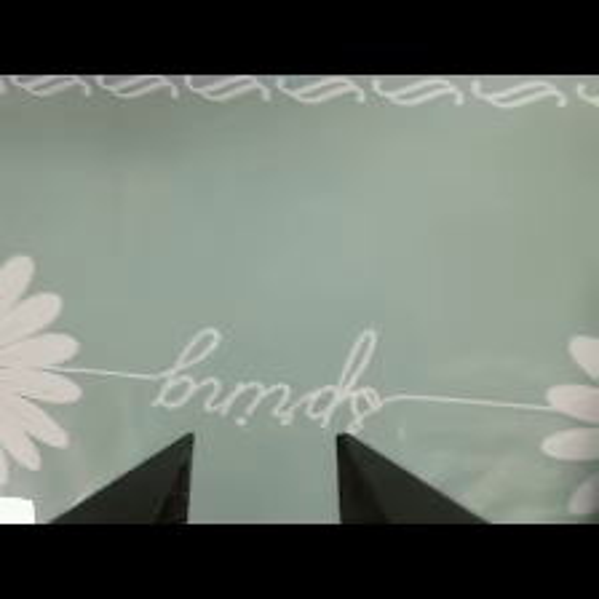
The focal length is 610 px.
Input: camera to the spot at pixel (151, 100) distance pls
Output: It's about 24.5cm away.
Input: So how far away from us is the spot at pixel (175, 386) in this picture?
Output: Close to 27.0cm.
Input: If you stretched a string from the spot at pixel (196, 271) straight to the spot at pixel (327, 375), how long would it be?
Output: 7.0cm or so.
Input: How far does the camera sit from the spot at pixel (17, 199)?
Output: 26.4cm.
Input: Quick one: depth of the spot at pixel (49, 311)?
Output: About 27.2cm.
Input: How long would a straight line from the spot at pixel (151, 100) to the spot at pixel (86, 223) be?
Output: 5.7cm or so.
Input: Where along the depth axis is the spot at pixel (327, 375), counting from the camera?
Output: The camera is 25.8cm from the spot at pixel (327, 375).
Input: camera to the spot at pixel (86, 223) distance pls
Output: Somewhere near 26.1cm.
